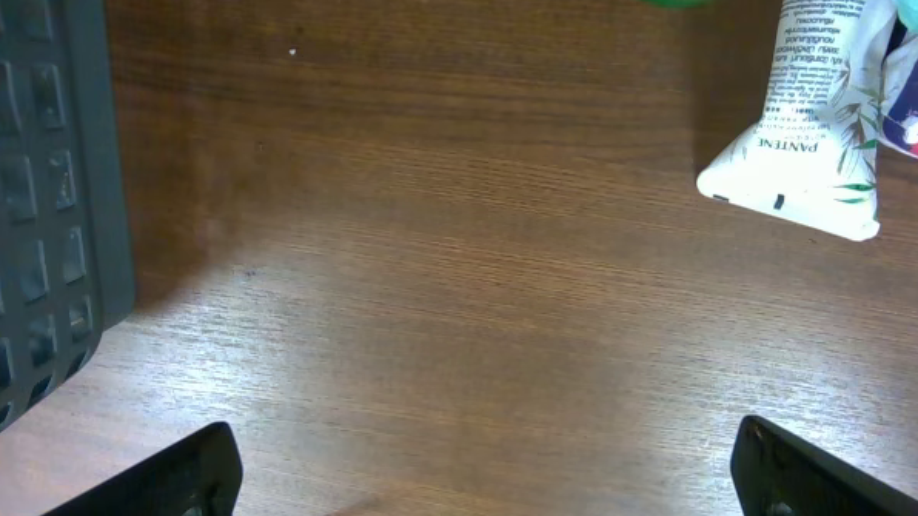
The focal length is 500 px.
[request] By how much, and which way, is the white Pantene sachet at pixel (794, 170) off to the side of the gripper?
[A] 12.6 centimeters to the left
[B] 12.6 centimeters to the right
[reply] [B]
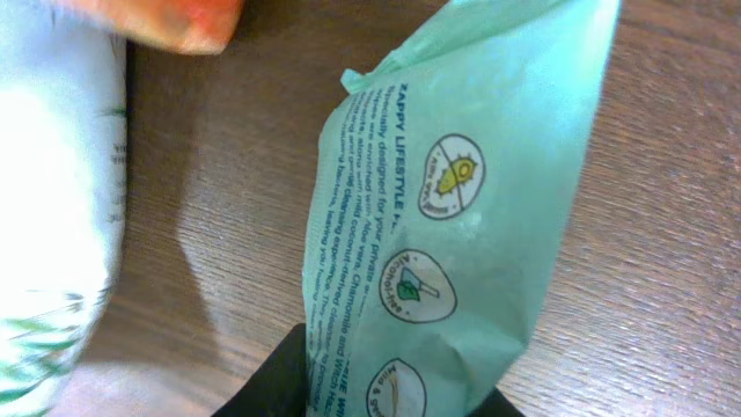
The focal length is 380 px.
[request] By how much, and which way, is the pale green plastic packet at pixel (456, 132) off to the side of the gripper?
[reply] 1.7 centimeters to the right
